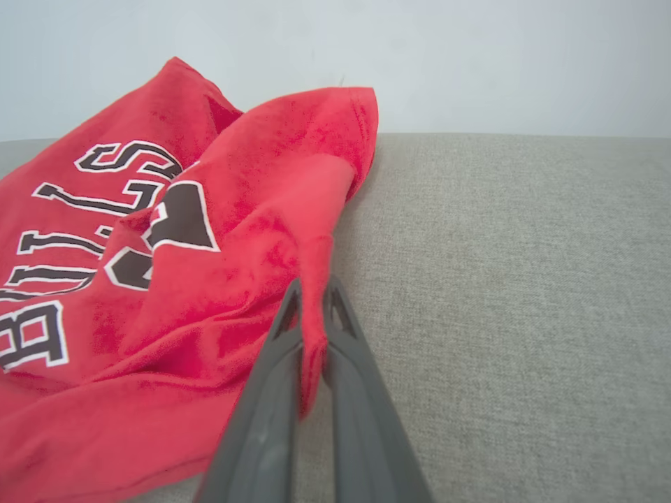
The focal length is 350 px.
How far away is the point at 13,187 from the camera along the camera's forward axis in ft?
0.656

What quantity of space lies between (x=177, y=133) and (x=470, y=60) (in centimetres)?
34.6

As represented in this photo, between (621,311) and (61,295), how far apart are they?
9.67 inches

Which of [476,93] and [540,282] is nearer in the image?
[540,282]

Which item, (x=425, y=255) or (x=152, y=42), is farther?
(x=152, y=42)

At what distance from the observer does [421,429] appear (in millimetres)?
117

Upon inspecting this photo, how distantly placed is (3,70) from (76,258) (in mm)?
636

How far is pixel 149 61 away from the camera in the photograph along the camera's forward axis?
49.6 cm

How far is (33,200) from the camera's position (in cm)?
19.7

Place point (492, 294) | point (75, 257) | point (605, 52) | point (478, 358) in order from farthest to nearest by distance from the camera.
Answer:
point (605, 52) > point (75, 257) > point (492, 294) > point (478, 358)

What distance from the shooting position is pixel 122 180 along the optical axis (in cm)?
21.0

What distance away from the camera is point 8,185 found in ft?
0.656

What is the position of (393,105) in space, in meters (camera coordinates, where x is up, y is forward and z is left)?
(0.190, 0.463, -0.077)

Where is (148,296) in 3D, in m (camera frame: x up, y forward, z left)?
(-0.018, 0.137, 0.076)

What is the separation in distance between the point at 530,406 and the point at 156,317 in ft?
0.479

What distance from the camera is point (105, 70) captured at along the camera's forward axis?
51.8 centimetres

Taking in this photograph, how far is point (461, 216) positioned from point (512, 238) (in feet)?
0.102

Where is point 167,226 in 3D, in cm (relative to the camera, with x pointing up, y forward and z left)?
(1.1, 15.6, 7.7)

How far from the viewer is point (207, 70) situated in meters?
0.487

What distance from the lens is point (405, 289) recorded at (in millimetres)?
165

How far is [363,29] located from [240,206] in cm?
34.9

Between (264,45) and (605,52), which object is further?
(264,45)

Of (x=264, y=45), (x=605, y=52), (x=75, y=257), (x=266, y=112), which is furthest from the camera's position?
(x=264, y=45)
